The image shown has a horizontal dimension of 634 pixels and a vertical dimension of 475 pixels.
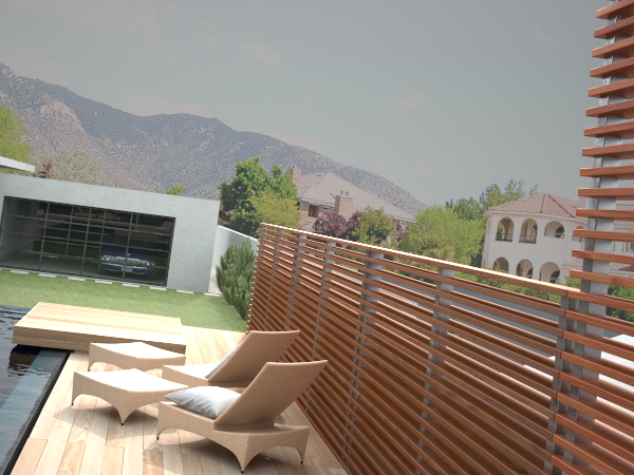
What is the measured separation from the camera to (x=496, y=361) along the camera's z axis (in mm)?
4803

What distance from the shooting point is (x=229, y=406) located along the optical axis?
7.10 meters

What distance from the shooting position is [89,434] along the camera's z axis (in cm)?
745

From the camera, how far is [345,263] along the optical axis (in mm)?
8346

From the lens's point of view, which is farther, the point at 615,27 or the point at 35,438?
the point at 35,438

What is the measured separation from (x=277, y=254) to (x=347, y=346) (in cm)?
465

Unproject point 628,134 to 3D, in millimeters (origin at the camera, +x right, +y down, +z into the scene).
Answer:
(1246, -417, 3802)

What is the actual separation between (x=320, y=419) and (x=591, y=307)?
5.07 meters

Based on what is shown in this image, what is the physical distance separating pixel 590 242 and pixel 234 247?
23689mm

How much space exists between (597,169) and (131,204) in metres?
25.0

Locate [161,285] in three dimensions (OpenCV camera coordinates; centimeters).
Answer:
(-472, 144, 2829)

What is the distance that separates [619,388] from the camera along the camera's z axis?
12.4 ft

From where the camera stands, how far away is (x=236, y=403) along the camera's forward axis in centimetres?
707

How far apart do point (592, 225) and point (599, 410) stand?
74 cm

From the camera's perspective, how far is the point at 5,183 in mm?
27214

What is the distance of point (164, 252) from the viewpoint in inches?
1114

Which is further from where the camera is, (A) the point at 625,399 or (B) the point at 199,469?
(B) the point at 199,469

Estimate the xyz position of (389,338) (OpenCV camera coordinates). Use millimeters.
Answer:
(501, 698, 6699)

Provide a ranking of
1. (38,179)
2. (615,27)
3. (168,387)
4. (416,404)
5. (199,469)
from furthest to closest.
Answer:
(38,179) → (168,387) → (199,469) → (416,404) → (615,27)

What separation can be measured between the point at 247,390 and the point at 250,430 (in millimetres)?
553

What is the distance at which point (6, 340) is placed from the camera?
36.7 feet

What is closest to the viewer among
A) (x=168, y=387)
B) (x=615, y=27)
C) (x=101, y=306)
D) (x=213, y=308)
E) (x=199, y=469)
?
(x=615, y=27)

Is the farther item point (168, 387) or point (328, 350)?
point (328, 350)
